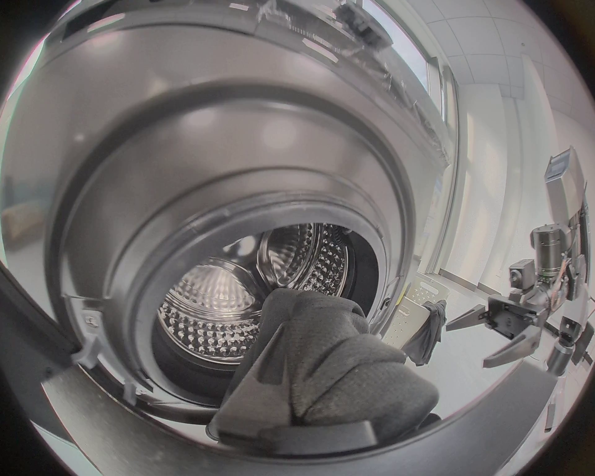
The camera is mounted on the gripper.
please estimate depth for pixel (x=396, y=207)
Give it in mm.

Its depth is about 177 mm.

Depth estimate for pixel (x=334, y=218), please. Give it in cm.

The depth is 12.9 cm.

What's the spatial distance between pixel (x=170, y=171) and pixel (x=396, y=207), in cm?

Roughly 21.9 cm in a straight line.

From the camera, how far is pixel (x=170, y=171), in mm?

It's roughly 68 mm from the lens.

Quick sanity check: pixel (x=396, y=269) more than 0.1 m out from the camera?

yep

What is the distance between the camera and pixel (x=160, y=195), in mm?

About 70 mm.

